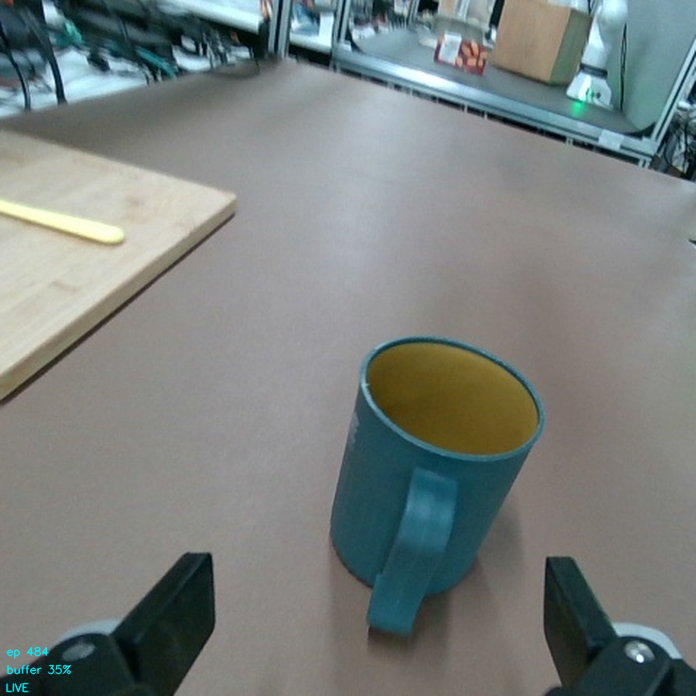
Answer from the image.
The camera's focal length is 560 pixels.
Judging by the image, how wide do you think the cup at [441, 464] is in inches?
2.8 inches
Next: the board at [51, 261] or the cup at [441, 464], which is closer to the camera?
the cup
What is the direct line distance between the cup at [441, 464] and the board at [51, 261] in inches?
12.9 inches
